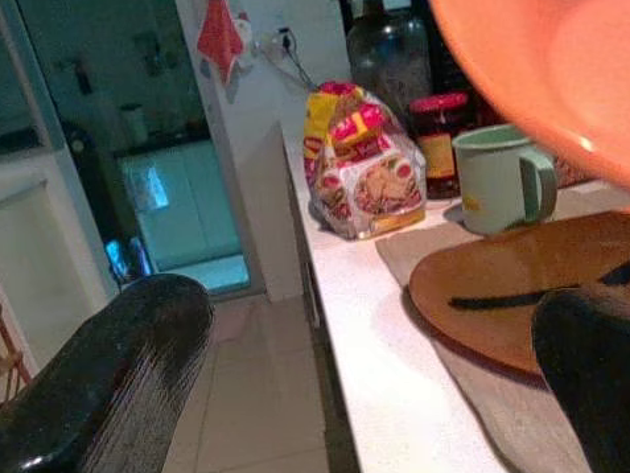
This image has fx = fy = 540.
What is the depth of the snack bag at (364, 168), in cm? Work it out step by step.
Real size ≈ 14.2 cm
Opposite edges: (361, 89), (367, 237)
Apparent size = √((367 - 361)² + (237 - 89)²) = 148 px
Distance = focal length × real size / apparent size = 540 × 14.2 / 148 = 51.8 cm
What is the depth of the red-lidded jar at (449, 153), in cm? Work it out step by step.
Real size ≈ 10.4 cm
Opposite edges: (438, 96), (458, 193)
Apparent size = √((458 - 438)² + (193 - 96)²) = 99 px
Distance = focal length × real size / apparent size = 540 × 10.4 / 99 = 56.7 cm
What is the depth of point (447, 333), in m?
0.302
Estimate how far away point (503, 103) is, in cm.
16.0
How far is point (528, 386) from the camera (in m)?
0.253
